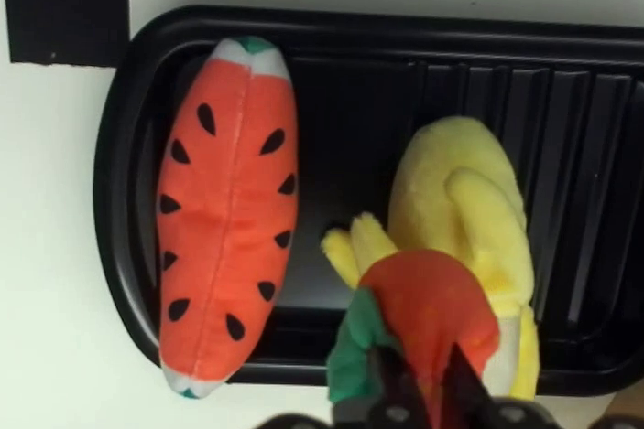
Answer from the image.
Input: Someone behind the camera has a finger on the watermelon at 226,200. Should I tell them to slide it left or right to reach the banana plushie?
Output: right
Input: From the viewpoint of someone facing the lens, which side is the banana plushie on when compared to the watermelon, right or left?
Output: left
Input: Which way, right or left, should the robot turn its wrist to bring the black plate at 601,100 to the middle of the picture?
Output: right
